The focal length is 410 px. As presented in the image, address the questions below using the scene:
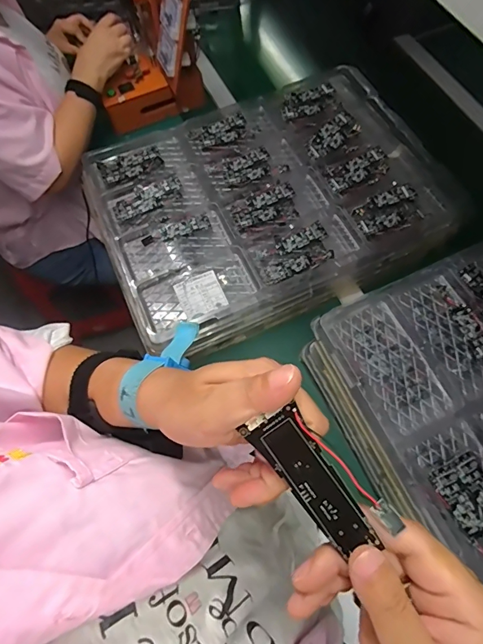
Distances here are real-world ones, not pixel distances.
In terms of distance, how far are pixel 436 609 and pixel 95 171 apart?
78.4cm

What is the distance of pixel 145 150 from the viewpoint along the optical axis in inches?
29.55

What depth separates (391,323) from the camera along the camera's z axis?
21.95 inches

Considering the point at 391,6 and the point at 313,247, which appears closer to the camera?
the point at 313,247

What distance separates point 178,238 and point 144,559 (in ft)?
1.750

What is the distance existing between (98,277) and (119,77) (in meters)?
0.462

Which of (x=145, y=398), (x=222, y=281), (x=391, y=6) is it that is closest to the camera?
(x=145, y=398)

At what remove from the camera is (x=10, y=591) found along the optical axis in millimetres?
160

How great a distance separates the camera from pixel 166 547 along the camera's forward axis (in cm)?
22.7

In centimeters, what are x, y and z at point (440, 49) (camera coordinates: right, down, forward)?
(49.1, -67.3, 100.5)

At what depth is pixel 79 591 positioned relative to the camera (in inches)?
6.75

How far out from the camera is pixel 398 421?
19.94 inches

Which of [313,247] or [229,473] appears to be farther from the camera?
[313,247]

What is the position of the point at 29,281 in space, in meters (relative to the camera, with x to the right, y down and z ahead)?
(-0.703, -0.133, 1.346)

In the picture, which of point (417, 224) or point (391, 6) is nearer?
point (417, 224)

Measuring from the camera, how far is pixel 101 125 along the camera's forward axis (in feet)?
2.819

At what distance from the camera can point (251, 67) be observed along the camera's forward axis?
3.991ft

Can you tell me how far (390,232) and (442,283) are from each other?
0.435 ft

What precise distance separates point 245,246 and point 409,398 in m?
0.334

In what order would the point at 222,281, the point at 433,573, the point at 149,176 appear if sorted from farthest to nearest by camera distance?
the point at 149,176 > the point at 222,281 > the point at 433,573

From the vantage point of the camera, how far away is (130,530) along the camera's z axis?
222mm

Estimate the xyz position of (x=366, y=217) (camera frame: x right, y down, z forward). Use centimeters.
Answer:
(20.6, -17.2, 67.2)

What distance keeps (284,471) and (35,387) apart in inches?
8.09
